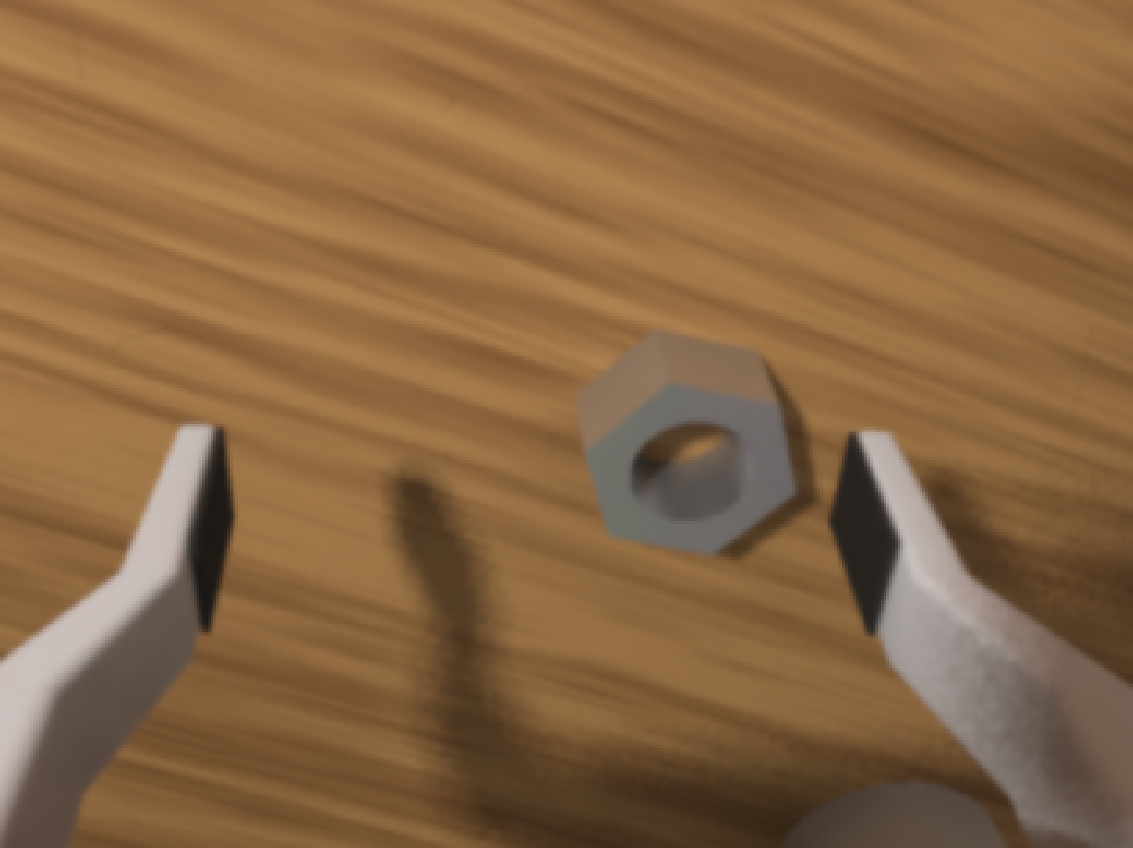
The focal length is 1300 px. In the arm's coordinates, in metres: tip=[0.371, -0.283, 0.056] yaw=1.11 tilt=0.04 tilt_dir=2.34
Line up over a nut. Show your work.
Nut: at (702, 483)
Where the gripper would land: (515, 273)
Offset right in the picture ≈ 0.034 m
Offset up in the picture ≈ -0.037 m
Picture right, in the arm's axes = (cos(yaw), sin(yaw)) = (cos(1.11), sin(1.11)) = (0.445, 0.896)
Picture up, in the arm's axes = (-sin(yaw), cos(yaw)) = (-0.896, 0.445)
Move = offset right · picture right + offset up · picture up = 0.034 · (0.445, 0.896) + (-0.037) · (-0.896, 0.445) = (0.048, 0.014) m
Target = tip + move = (0.371, -0.283) + (0.048, 0.014) = (0.419, -0.269) m
Distance to move = √(0.048² + 0.014²) = 0.050 m
Lined up before the move (within 0.02 m)? 0.050 ≥ 0.02, so no
